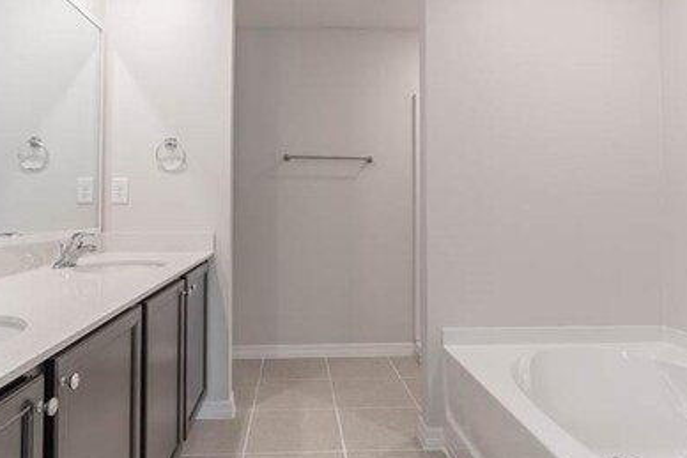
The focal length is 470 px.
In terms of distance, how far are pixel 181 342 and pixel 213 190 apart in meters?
0.85

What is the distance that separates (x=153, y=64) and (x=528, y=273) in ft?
7.00

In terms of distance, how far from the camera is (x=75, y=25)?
2.02 metres

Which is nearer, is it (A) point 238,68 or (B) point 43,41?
(B) point 43,41

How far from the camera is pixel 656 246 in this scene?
7.54ft

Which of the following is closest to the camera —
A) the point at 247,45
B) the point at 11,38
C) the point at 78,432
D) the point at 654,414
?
the point at 78,432

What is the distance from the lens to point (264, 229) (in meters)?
3.40

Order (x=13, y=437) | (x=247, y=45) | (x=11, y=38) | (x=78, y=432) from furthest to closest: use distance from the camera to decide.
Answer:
(x=247, y=45) > (x=11, y=38) > (x=78, y=432) > (x=13, y=437)

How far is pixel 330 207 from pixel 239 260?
0.76 meters

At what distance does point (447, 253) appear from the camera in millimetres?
2215

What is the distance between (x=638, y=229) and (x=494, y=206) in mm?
688

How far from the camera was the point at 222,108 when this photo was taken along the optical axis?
237 centimetres

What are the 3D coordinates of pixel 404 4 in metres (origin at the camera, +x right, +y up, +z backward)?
(0.39, 1.47, -2.97)

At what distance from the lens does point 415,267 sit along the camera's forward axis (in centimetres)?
349

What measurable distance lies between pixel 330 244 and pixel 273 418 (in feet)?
4.39

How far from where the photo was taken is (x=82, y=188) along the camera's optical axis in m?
2.18

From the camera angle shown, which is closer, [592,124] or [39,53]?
[39,53]

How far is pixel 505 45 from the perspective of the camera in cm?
217

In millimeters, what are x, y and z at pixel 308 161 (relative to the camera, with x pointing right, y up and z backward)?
(-264, 508, -3410)

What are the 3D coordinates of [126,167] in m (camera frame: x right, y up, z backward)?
(-1.13, 0.33, -2.34)

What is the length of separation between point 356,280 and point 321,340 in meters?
0.51

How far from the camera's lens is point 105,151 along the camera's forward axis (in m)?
2.31
